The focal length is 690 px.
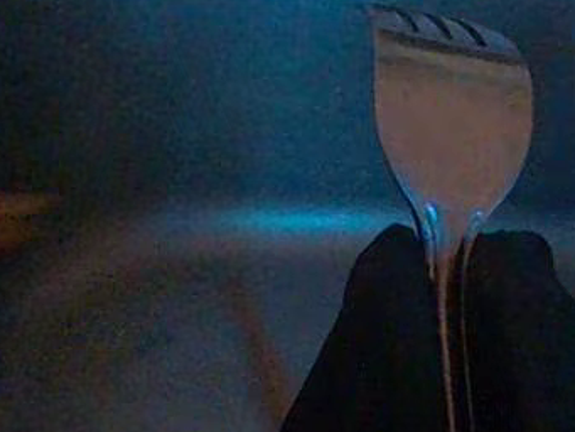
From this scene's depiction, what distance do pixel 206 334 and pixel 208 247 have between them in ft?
0.174

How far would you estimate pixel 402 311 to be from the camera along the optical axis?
2.98 inches

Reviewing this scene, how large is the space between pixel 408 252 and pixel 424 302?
0.052ft

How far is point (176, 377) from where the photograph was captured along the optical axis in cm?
35.4

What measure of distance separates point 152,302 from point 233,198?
0.072m

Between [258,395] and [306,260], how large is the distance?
8.8 centimetres

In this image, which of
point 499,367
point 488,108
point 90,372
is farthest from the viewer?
point 90,372

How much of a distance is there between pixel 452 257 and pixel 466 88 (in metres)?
0.034

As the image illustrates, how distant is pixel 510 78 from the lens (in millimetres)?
112

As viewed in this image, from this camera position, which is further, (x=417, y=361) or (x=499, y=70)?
(x=499, y=70)

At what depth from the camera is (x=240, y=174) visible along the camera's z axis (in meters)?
0.389

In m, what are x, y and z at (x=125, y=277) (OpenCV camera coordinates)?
(-0.087, 0.034, 0.387)

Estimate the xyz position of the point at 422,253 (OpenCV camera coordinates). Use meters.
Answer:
(0.019, 0.006, 0.094)

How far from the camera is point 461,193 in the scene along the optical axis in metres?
0.099

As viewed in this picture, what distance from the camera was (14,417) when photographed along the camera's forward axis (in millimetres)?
329

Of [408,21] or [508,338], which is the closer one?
[508,338]

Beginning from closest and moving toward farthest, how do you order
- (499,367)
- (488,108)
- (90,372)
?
(499,367), (488,108), (90,372)

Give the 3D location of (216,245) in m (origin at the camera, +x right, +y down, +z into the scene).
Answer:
(-0.040, 0.018, 0.399)

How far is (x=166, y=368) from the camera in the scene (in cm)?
35.7

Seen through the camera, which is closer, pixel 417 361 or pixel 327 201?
pixel 417 361

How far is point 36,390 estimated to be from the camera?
0.341m

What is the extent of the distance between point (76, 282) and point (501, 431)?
1.115 feet

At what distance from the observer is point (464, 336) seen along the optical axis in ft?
0.257
